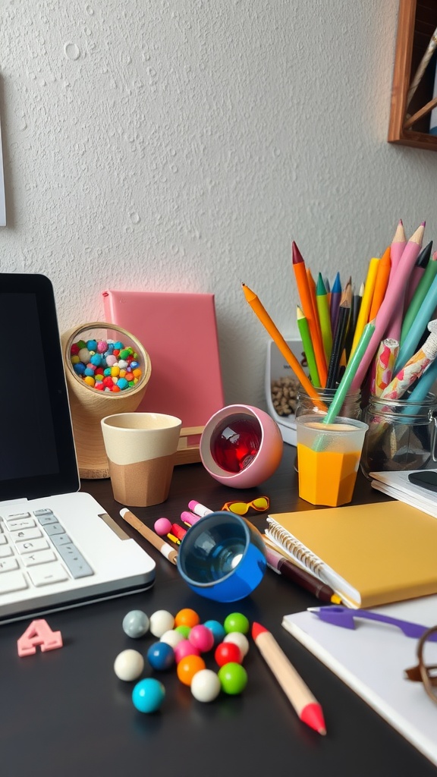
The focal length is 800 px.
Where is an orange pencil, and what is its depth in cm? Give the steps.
Position in the image: (309, 313)
Edges: (293, 243), (323, 387)
Size in the image = sqrt((323 - 293)^2 + (387 - 243)^2) = 147 px
Actual size ≈ 11.9 cm
Depth = focal length * actual size / size in the image = 800 * 11.9 / 147 = 64.8 cm
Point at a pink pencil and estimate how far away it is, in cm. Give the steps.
Position in the image: (391, 300)
Edges: (355, 389), (424, 221)
Size in the image = sqrt((424 - 355)^2 + (389 - 221)^2) = 182 px
Actual size ≈ 14.4 cm
Depth = focal length * actual size / size in the image = 800 * 14.4 / 182 = 63.3 cm
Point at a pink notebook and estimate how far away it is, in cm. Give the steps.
Position in the image: (174, 350)
Edges: (146, 292), (207, 419)
Size in the image = sqrt((207 - 146)^2 + (419 - 292)^2) = 141 px
Actual size ≈ 12.0 cm
Depth = focal length * actual size / size in the image = 800 * 12.0 / 141 = 68.1 cm
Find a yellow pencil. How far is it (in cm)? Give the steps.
Position in the image: (281, 344)
Edges: (243, 284), (325, 410)
Size in the image = sqrt((325 - 243)^2 + (410 - 284)^2) = 150 px
Actual size ≈ 11.7 cm
Depth = focal length * actual size / size in the image = 800 * 11.7 / 150 = 62.4 cm
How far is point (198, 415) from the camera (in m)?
0.688
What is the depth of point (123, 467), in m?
0.554
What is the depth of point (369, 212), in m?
0.812
